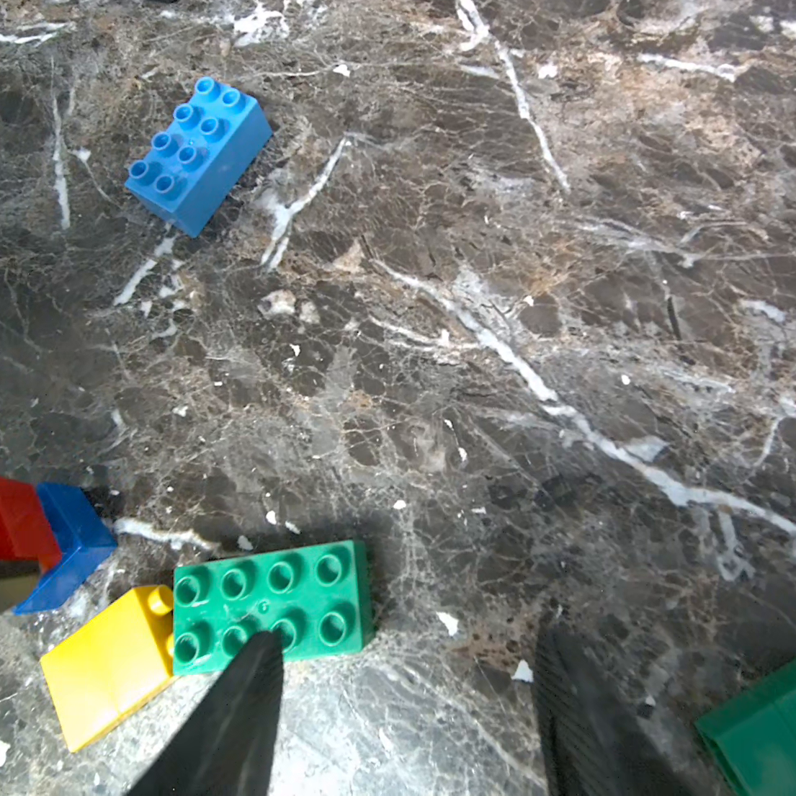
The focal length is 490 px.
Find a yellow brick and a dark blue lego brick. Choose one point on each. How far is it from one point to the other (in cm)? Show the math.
Yellow brick: at (107, 668), depth ≈ 16.6 cm
Dark blue lego brick: at (83, 536), depth ≈ 18.0 cm
Gap across the image ≈ 4.1 cm
Depth gap = 18.0 − 16.6 = 1.4 cm
Straight-line distance = √(gap across the image² + depth gap²) = √(4.1² + 1.4²) = 4.3 cm
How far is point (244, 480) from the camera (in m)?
0.194
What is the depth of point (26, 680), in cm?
18.4
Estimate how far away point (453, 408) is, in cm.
19.0
